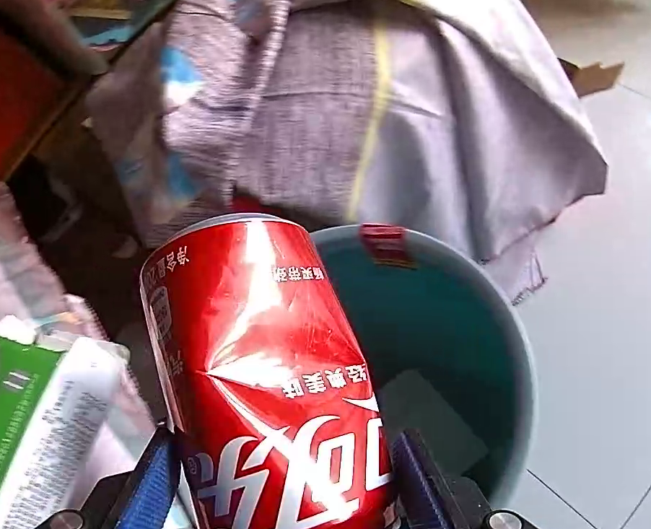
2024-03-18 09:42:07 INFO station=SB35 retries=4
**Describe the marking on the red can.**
white Chinese characters

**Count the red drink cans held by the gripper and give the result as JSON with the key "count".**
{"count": 1}

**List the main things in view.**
red drink can, bin, cloth, green and white box, gripper fingers

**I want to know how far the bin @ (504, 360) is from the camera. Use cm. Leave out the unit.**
23.9

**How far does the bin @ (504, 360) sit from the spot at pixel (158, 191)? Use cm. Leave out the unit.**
28.7

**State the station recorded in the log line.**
The station recorded is SB35.

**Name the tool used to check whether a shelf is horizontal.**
a spirit level

